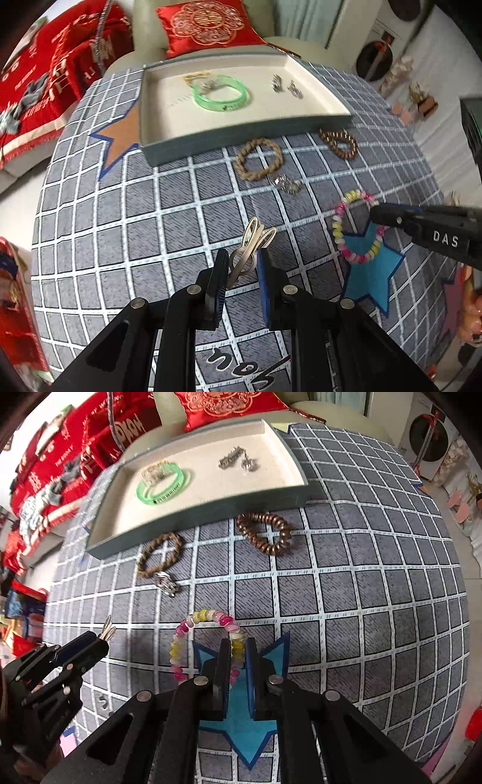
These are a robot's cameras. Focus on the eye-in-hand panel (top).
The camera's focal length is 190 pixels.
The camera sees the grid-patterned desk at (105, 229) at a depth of 15 cm.
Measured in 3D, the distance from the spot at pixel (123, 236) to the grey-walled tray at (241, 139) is 16 cm.
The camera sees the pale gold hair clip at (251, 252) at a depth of 12 cm.
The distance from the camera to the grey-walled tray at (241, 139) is 20 cm.
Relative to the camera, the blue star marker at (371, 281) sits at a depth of 16 cm.
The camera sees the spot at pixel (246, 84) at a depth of 26 cm.
